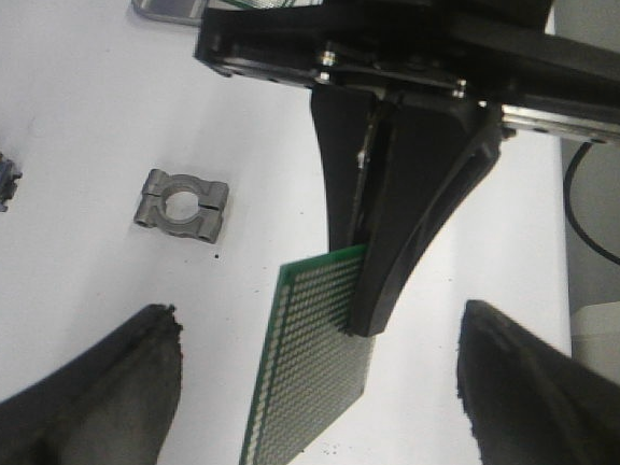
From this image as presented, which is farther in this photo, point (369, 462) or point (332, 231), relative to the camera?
point (369, 462)

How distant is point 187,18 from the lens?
402mm

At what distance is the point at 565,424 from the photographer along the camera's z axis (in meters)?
0.080

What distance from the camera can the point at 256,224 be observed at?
337 mm

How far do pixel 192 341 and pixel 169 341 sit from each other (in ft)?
0.684

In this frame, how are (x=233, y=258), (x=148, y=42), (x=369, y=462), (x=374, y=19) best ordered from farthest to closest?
(x=148, y=42), (x=233, y=258), (x=369, y=462), (x=374, y=19)

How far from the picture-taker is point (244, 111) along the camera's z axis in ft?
1.229

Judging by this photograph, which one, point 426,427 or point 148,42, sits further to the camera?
point 148,42

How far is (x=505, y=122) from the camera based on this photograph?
0.147 meters

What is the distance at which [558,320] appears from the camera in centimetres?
31.0

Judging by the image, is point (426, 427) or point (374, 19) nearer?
point (374, 19)

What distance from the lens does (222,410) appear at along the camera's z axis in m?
0.292

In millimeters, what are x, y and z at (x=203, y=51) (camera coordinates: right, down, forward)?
(-36, -62, 180)

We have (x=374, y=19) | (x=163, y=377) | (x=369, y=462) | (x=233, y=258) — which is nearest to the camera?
(x=163, y=377)

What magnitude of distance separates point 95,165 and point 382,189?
26.6 cm

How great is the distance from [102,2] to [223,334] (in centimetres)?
28.8

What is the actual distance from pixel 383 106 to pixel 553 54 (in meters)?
0.045

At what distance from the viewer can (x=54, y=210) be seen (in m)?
0.341

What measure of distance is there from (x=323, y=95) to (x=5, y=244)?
26.3cm

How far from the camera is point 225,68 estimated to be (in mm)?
186

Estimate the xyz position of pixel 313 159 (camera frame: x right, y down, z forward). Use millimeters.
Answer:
(3, -50, 358)

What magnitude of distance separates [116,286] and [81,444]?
256 mm

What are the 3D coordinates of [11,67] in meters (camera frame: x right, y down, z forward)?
(-0.220, -0.122, 0.390)
